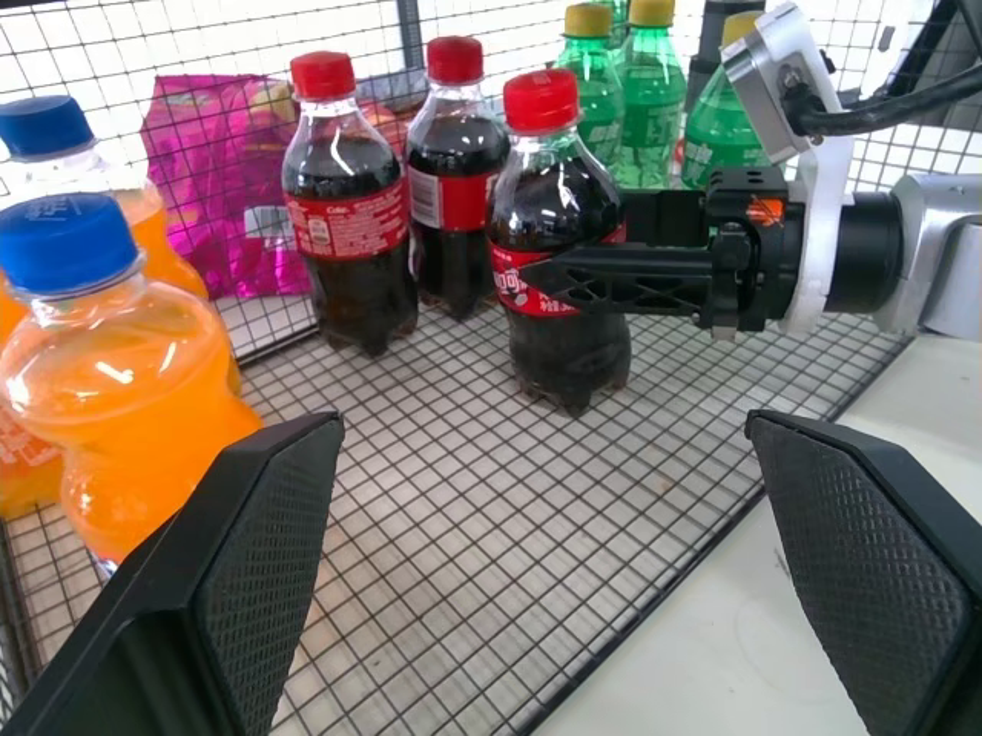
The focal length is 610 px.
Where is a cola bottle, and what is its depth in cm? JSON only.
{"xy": [554, 200], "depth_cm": 24.9}
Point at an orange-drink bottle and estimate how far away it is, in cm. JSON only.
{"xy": [114, 368], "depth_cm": 15.5}
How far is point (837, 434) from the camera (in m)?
0.08
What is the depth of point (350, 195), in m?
0.30
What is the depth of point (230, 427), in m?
0.19
